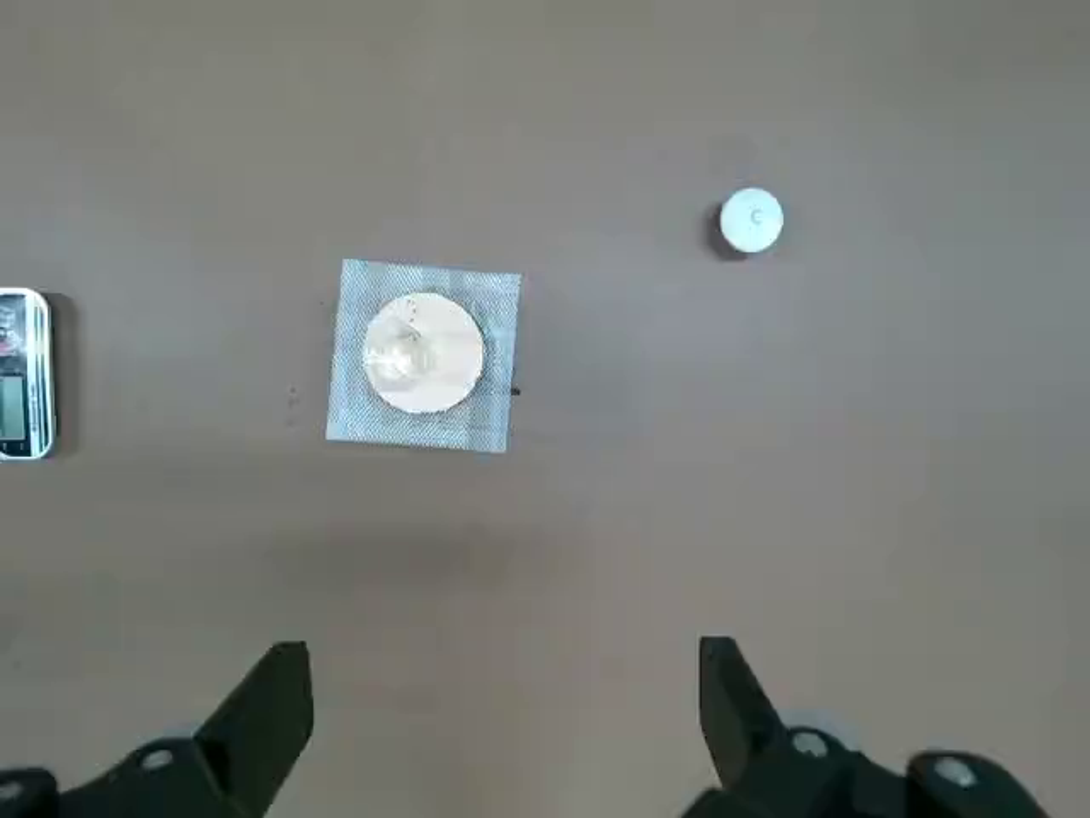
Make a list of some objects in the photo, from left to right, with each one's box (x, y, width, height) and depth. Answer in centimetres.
- digital pocket scale: [0, 288, 56, 174]; 57.1 cm
- blue mesh square: [325, 259, 196, 194]; 46.3 cm
- white round disc: [363, 293, 121, 121]; 45.0 cm
- white round disc: [720, 187, 63, 67]; 55.1 cm

